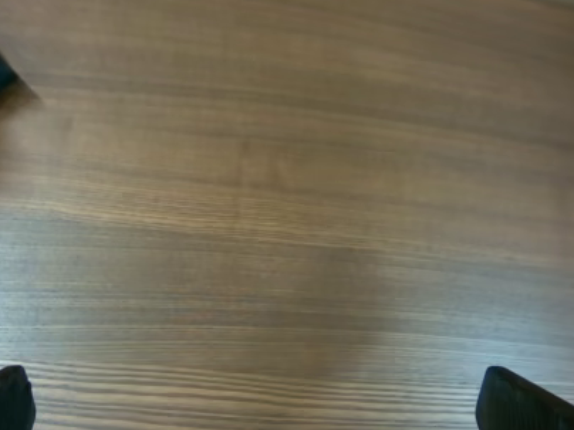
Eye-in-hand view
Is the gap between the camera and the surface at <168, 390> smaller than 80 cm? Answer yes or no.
yes
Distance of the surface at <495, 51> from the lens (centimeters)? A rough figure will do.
about 60 cm
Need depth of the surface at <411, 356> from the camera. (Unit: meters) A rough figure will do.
about 0.43 m
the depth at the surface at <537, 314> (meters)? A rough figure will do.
about 0.48 m
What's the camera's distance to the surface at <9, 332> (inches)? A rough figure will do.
about 14 in
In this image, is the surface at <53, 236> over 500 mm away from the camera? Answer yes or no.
no
